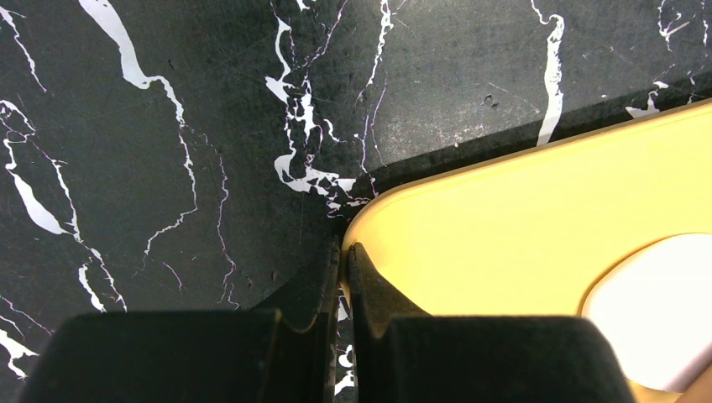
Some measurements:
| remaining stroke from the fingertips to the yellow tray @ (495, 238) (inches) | 0.2 |
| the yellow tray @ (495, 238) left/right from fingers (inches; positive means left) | -2.6 |
